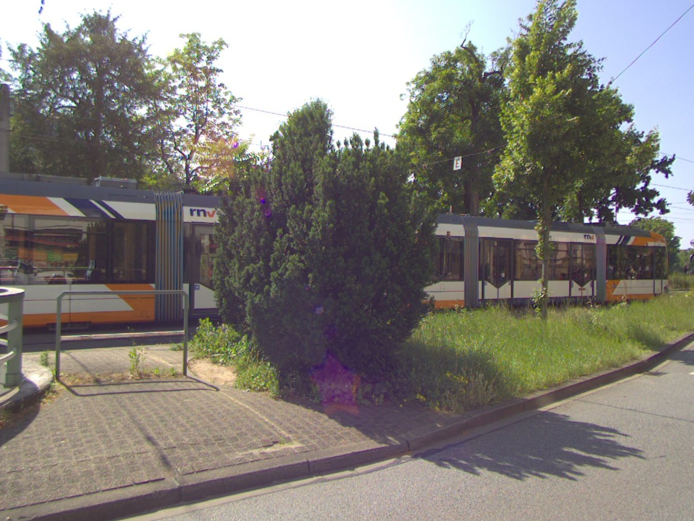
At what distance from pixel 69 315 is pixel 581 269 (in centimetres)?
1942

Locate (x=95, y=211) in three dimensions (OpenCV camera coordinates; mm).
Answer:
(-5697, -1049, 11415)

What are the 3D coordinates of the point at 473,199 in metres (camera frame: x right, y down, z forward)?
(7.91, -3.68, 34.30)

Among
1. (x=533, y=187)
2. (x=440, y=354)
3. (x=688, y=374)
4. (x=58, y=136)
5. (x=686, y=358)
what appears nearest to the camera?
(x=440, y=354)

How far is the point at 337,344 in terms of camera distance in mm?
6073

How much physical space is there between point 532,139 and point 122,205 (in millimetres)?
9005

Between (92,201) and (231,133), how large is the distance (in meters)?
5.16

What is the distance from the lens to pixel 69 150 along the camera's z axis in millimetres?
19172

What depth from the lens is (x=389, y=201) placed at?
680cm

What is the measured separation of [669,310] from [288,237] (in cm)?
1190

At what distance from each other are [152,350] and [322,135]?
165 inches

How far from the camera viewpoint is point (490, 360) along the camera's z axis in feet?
21.9

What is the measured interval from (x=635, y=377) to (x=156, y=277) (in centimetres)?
979

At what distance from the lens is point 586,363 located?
777 centimetres

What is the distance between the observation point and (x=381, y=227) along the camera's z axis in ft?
20.3

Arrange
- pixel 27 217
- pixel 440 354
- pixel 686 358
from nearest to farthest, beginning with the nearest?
pixel 440 354, pixel 686 358, pixel 27 217

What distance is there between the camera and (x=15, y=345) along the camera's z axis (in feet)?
17.3

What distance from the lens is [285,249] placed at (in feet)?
20.3

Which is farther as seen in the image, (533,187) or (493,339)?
(533,187)

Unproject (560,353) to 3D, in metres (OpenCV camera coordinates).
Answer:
(3.02, 1.27, 7.88)

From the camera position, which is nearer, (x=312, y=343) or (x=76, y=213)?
(x=312, y=343)

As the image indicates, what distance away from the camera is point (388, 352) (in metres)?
6.96

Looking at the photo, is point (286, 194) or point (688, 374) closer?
point (286, 194)
